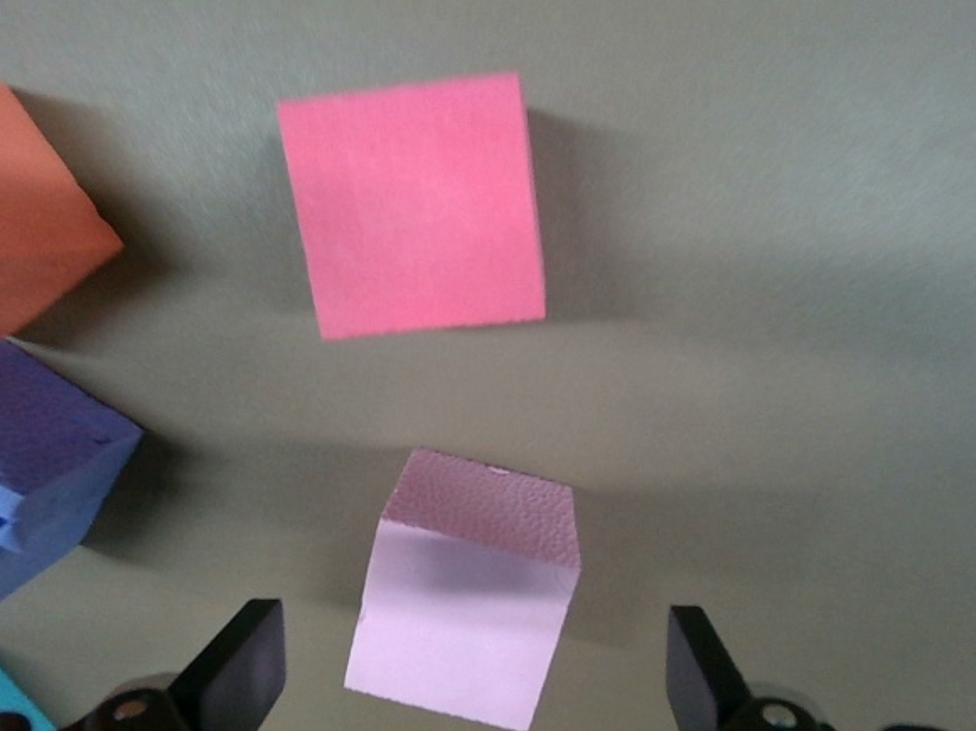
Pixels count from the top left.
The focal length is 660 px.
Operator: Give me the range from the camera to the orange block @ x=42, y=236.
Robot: 19.2 centimetres
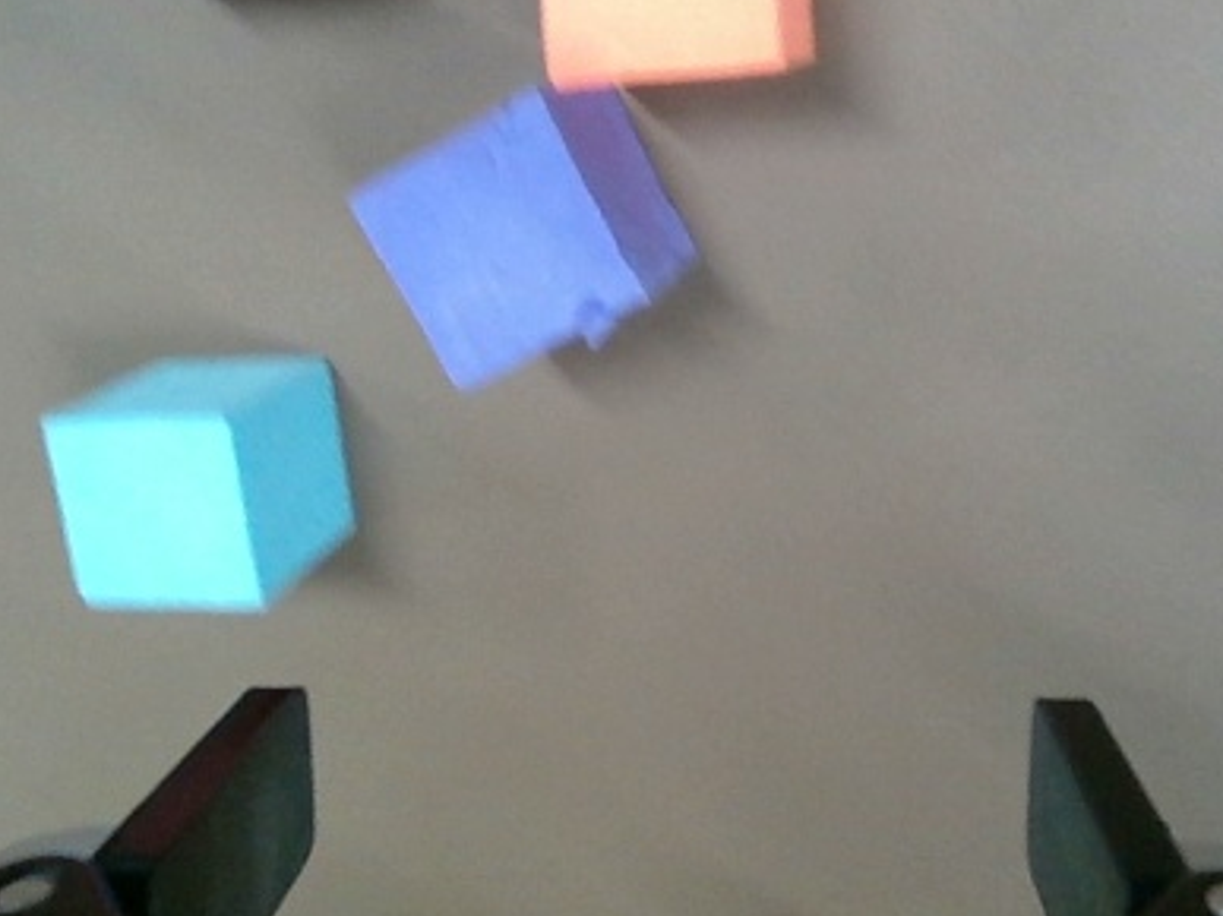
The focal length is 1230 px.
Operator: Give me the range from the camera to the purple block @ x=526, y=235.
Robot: 31.6 centimetres
